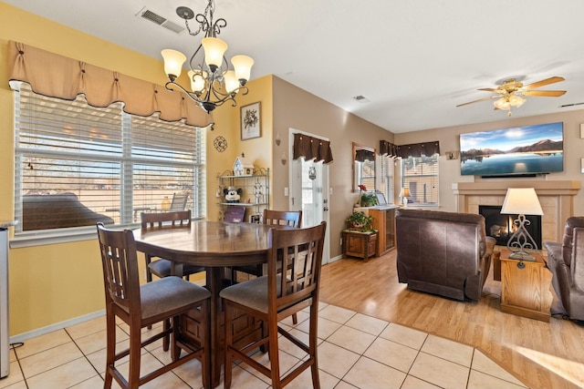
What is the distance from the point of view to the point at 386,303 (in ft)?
9.76

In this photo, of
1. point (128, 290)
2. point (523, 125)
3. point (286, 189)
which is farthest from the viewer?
point (523, 125)

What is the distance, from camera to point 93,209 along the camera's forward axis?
9.07ft

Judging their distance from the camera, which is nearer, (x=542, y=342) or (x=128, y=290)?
(x=128, y=290)

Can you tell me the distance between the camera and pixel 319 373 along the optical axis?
6.10ft

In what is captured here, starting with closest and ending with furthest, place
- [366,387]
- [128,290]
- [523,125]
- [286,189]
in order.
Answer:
1. [128,290]
2. [366,387]
3. [286,189]
4. [523,125]

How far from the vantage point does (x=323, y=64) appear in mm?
3307

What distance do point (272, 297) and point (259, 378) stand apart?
0.77m

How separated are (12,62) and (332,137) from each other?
3896 millimetres

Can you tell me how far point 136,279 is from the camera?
1.41 metres

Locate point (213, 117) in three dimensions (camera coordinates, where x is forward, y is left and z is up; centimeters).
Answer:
(371, 106, 103)

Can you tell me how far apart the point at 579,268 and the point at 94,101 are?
180 inches

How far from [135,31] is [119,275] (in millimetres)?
2362

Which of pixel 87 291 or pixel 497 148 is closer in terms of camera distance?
pixel 87 291

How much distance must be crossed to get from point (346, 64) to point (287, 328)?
297 cm

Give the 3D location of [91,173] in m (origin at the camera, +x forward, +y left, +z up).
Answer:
(2.74, 1.99, 0.21)

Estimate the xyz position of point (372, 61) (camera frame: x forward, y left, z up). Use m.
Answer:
(3.24, -0.95, 1.57)

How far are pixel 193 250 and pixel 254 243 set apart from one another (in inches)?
13.4

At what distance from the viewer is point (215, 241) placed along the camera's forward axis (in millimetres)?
1706

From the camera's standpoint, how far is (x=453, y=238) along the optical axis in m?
2.88

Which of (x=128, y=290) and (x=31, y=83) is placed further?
(x=31, y=83)

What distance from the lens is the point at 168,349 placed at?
2117mm

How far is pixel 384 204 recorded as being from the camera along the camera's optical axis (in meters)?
5.95
